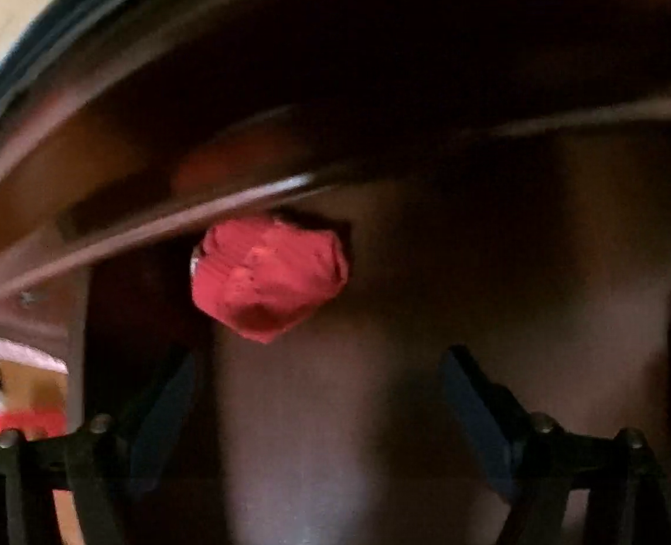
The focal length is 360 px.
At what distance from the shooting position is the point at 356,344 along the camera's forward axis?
0.528 ft

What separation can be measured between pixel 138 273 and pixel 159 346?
0.03 metres

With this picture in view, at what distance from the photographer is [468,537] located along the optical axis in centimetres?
11.8

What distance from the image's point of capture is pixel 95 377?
104mm

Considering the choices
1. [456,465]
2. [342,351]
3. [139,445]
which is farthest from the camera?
[342,351]

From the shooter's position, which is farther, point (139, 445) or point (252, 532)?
point (252, 532)

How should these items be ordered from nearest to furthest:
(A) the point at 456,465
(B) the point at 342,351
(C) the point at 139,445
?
(C) the point at 139,445, (A) the point at 456,465, (B) the point at 342,351

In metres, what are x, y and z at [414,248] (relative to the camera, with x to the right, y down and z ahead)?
(0.037, -0.011, 0.166)

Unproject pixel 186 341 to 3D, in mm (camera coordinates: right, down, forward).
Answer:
(-71, 34, 160)

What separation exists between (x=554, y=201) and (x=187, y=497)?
0.725 feet

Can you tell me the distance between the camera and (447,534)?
0.12 meters

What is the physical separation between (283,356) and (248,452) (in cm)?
5.2

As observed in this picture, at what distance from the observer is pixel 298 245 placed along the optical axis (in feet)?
0.51

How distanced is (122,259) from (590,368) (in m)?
0.20

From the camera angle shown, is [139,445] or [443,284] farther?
[443,284]

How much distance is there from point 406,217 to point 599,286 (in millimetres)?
101

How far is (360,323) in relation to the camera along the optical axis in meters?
0.16

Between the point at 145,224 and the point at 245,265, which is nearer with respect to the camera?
the point at 145,224

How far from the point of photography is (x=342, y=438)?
0.15 m

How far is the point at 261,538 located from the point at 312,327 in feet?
0.37

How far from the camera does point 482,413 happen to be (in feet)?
0.28

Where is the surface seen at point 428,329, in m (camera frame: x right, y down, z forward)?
(0.041, 0.025, 0.153)

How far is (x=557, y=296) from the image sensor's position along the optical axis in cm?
13.8
